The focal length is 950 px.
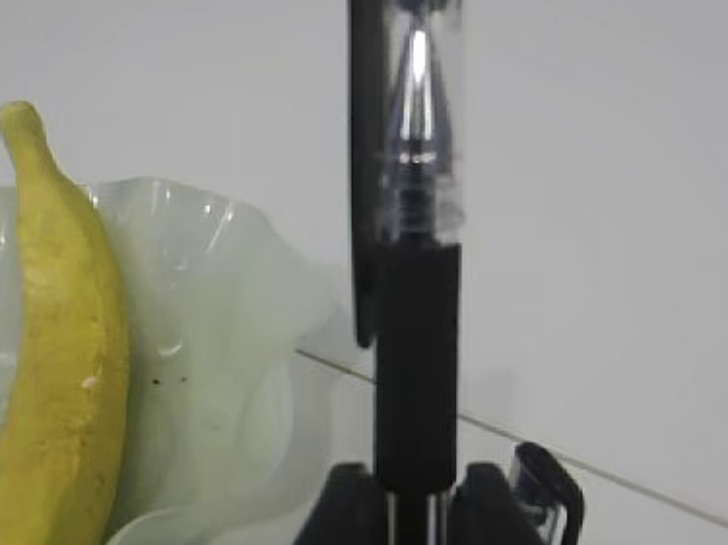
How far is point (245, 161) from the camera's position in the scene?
51.5cm

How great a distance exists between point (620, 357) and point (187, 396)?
166mm

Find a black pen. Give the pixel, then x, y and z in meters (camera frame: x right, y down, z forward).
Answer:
[410, 194], at (0.005, -0.008, 0.098)

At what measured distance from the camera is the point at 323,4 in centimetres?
68.3

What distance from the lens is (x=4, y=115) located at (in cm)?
36.8

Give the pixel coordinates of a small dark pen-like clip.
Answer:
(552, 493)

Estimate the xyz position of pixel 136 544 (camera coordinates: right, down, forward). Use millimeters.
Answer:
(-62, 75, 266)

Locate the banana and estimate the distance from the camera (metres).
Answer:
[57,390], 0.332 metres

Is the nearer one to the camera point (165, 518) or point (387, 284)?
point (387, 284)

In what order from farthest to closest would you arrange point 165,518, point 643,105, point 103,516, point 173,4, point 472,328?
point 173,4
point 643,105
point 472,328
point 103,516
point 165,518

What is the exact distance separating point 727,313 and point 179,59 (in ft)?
1.340

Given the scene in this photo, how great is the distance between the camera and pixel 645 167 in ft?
1.516

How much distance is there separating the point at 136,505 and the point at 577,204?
239 millimetres

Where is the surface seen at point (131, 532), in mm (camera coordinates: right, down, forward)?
(-60, 67, 250)

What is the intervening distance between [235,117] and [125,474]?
27.3 centimetres

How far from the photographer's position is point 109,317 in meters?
0.366

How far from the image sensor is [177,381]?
0.377 metres

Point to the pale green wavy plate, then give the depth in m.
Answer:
[212,348], 0.376 m

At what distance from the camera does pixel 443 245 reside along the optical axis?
9.8 cm

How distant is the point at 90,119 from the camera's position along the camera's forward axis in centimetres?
58.0

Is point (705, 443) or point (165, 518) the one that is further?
point (705, 443)
